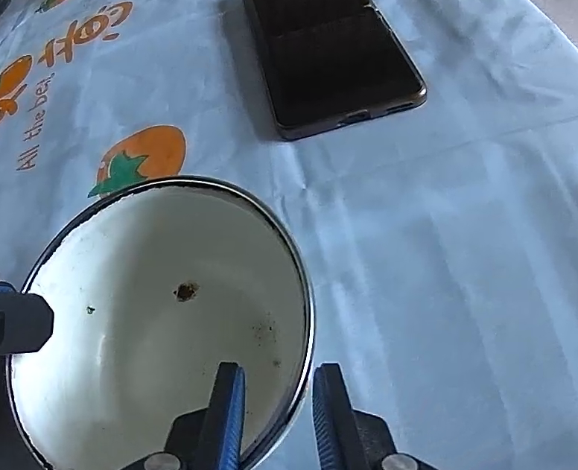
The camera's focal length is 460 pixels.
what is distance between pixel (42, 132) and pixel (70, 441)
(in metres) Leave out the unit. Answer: 0.221
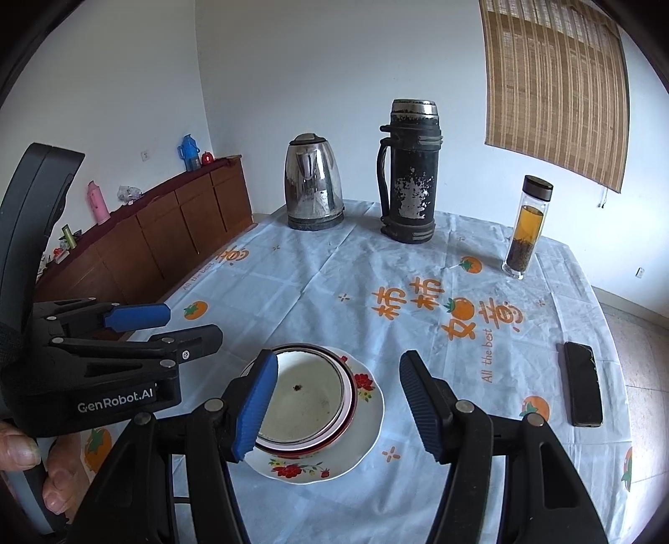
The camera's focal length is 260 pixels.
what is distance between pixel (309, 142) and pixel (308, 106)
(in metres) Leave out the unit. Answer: 1.567
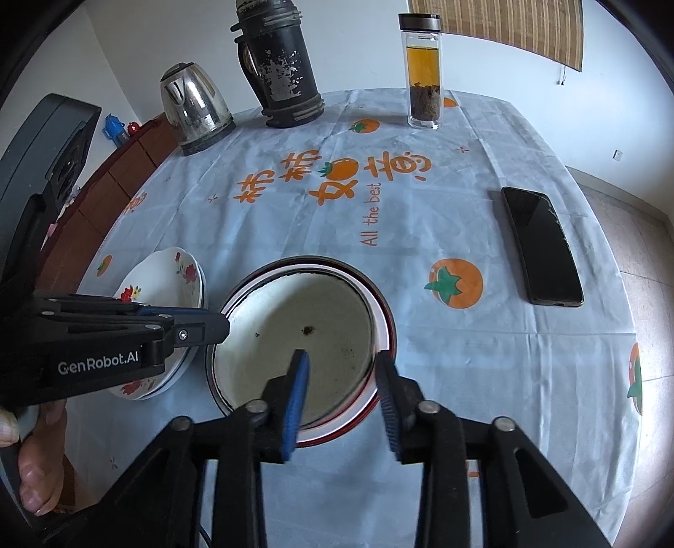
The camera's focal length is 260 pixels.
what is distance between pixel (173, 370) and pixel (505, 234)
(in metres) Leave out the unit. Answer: 0.350
